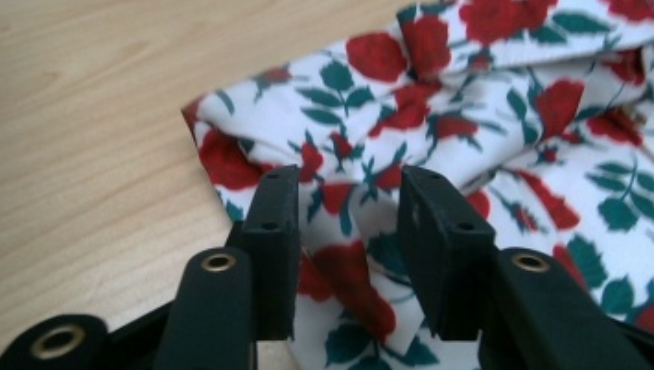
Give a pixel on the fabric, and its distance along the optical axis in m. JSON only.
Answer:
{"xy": [352, 232], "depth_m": 0.115}

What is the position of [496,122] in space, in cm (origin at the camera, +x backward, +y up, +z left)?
(-14.4, 2.2, -6.0)

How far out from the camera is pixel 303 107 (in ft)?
0.512

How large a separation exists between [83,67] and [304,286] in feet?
0.590

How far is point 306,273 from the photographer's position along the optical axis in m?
0.121

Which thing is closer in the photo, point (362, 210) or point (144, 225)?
point (362, 210)

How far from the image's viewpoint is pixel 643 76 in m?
0.176

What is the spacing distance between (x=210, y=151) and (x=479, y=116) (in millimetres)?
104

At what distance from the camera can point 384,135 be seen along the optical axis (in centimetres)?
15.1

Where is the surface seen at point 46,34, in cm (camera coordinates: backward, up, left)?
(-22.7, 9.0, 16.6)

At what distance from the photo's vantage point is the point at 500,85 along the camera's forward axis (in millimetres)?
155

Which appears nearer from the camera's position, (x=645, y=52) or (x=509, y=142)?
(x=509, y=142)

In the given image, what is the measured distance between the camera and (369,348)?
0.410 ft

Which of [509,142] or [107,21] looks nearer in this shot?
[509,142]

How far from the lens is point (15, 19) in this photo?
0.774 feet

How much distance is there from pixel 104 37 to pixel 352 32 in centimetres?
14.5

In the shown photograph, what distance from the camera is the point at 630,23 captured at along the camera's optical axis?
17.6 centimetres

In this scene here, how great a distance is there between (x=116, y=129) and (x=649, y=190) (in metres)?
0.231
